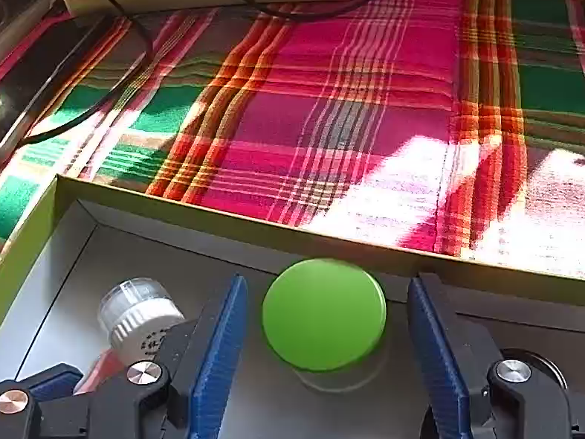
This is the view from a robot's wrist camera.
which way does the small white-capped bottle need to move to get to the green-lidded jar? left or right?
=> right
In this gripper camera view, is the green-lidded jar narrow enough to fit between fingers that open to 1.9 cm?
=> no
